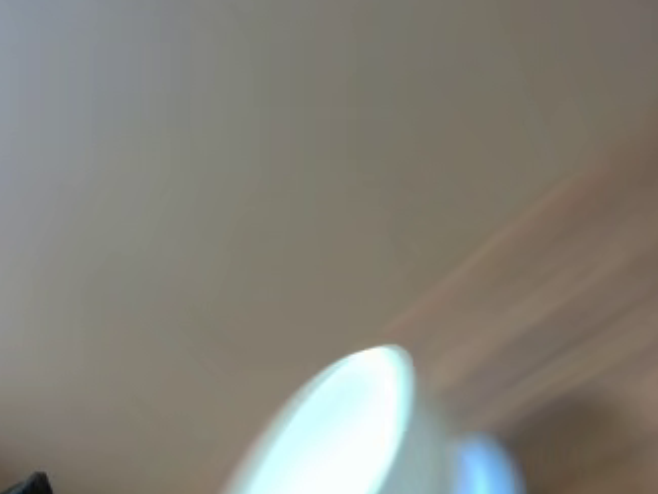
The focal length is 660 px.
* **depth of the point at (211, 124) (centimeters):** 64.9
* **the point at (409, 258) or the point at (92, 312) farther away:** point at (92, 312)
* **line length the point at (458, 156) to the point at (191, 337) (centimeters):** 39.5
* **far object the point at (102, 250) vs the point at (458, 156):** point at (102, 250)
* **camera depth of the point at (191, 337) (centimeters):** 80.3
